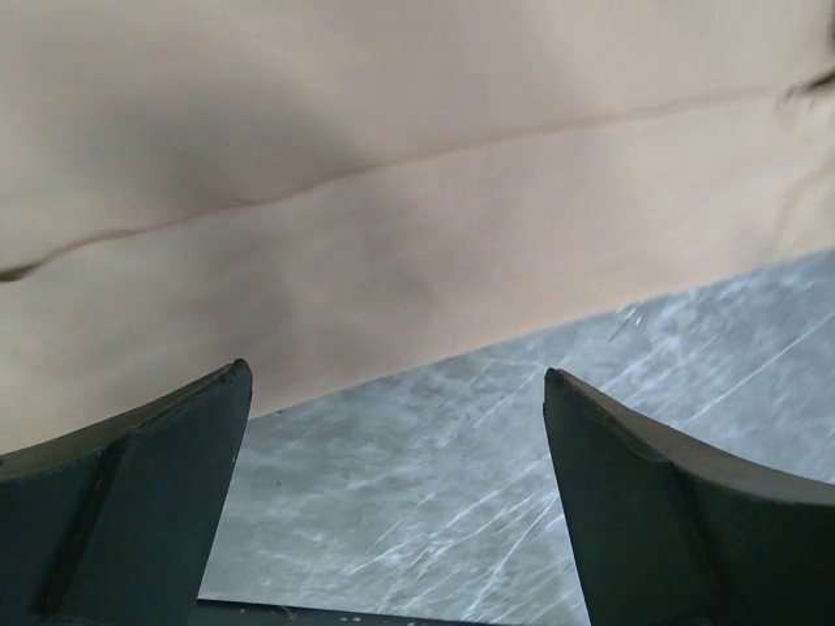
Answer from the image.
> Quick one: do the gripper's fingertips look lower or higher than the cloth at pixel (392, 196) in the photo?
lower
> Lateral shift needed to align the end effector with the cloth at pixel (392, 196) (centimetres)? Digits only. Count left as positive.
0.4
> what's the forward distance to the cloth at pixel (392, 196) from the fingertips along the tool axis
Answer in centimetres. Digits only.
7.7
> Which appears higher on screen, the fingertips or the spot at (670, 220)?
the spot at (670, 220)
